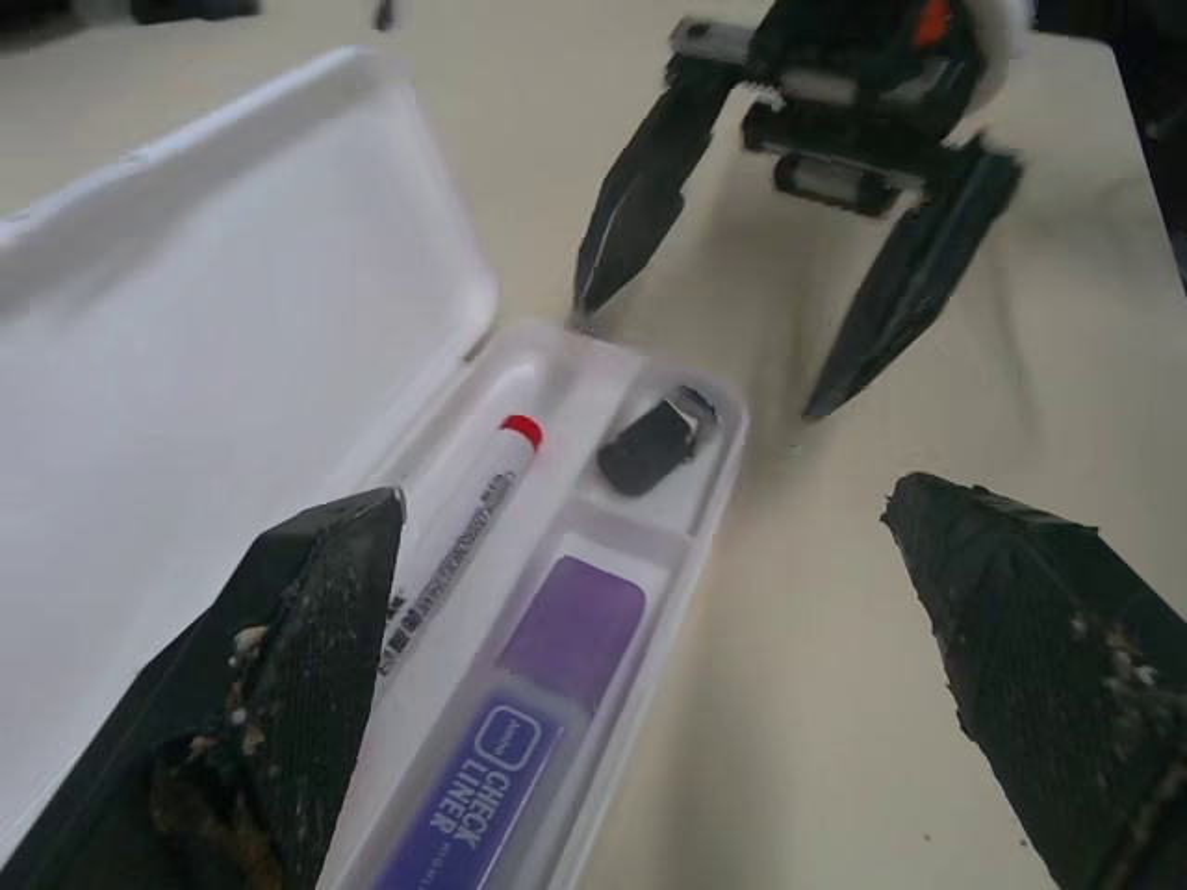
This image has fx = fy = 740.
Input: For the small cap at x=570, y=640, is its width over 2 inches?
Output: Nope.
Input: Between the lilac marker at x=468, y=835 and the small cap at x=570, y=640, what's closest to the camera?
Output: The lilac marker is nearer.
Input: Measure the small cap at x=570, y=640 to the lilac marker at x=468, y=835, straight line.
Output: Roughly 0.048 metres in a straight line.
